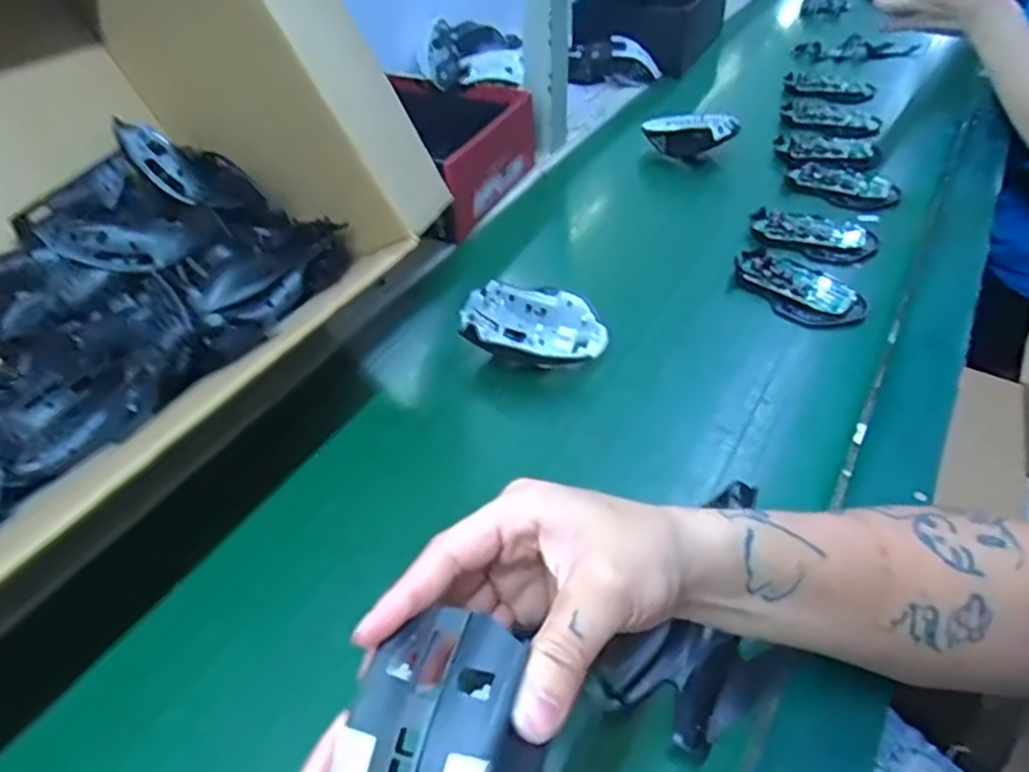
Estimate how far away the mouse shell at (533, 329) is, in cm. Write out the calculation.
Opposite edges: (458, 315), (609, 338)
True size: about 12.4 cm
Size in pixels = sqrt((609 - 458)^2 + (338 - 315)^2) = 153 px
Focal length: about 670 px
Distance from the camera = focal length * true size / size in pixels = 670 * 12.4 / 153 = 54.3 cm
